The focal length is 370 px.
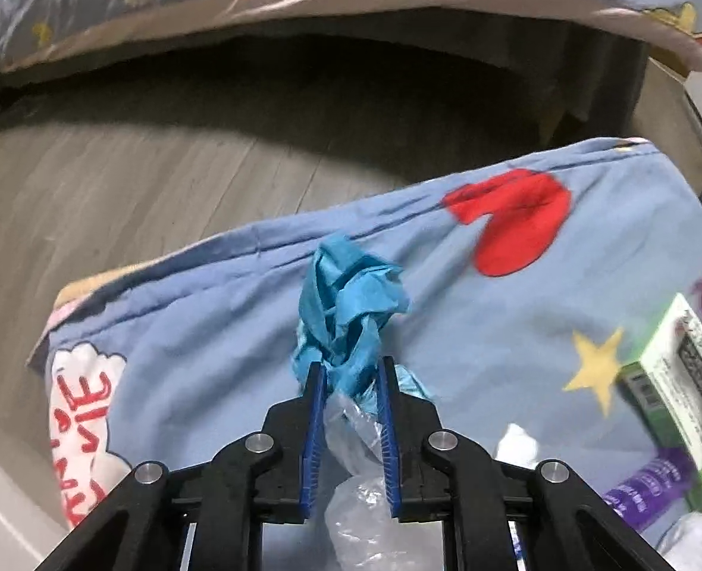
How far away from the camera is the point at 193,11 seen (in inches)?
15.84

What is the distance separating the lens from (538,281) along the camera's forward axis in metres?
0.185

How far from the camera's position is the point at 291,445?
78 millimetres

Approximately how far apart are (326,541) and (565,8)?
0.459 meters

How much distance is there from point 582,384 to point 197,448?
0.196m

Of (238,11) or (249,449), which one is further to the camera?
(238,11)

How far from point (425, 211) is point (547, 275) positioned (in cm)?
7.9

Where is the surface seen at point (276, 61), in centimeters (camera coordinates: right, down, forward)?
(-15.7, -46.9, 65.4)

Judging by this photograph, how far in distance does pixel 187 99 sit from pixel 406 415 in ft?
2.450

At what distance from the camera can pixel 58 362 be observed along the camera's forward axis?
0.160 metres

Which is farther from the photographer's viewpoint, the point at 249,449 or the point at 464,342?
the point at 464,342

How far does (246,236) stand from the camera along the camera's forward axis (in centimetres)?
18.4

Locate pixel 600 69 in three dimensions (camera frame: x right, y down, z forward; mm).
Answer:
(326, -283, 334)

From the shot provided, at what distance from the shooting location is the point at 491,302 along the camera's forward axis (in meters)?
0.180

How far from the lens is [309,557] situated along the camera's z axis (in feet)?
0.426

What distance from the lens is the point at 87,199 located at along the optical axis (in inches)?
20.48

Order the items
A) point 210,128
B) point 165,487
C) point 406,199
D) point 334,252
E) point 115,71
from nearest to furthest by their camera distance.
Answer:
point 165,487
point 334,252
point 406,199
point 210,128
point 115,71

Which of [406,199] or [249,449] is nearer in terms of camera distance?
[249,449]

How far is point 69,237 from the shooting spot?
1.603ft

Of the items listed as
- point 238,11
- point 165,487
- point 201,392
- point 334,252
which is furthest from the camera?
point 238,11

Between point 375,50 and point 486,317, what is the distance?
710 millimetres

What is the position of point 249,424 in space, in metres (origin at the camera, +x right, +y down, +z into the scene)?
(-0.046, 0.063, 0.154)

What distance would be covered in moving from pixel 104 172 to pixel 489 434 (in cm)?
70.7
